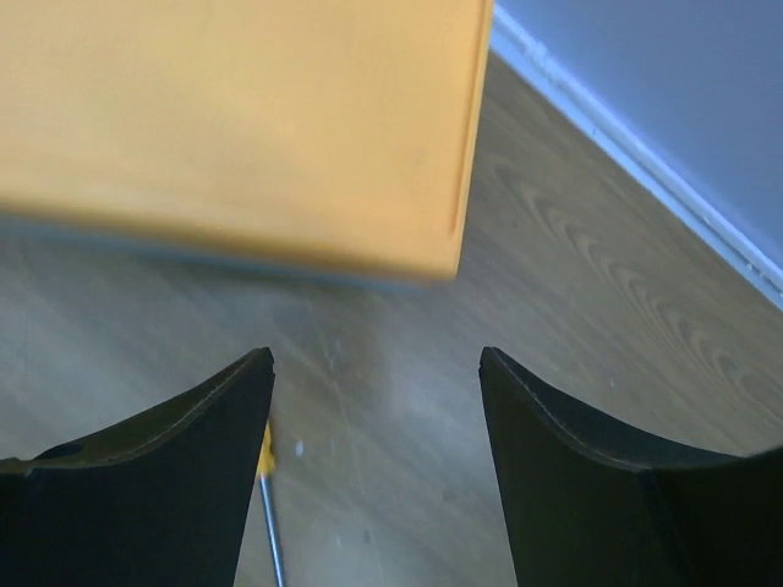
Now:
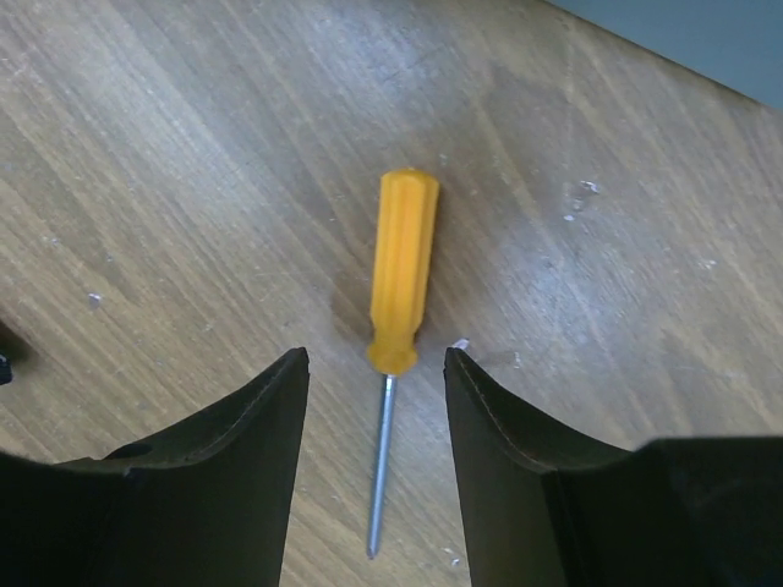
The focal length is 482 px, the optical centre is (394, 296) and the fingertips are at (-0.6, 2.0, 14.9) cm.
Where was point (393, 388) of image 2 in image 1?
[267, 483]
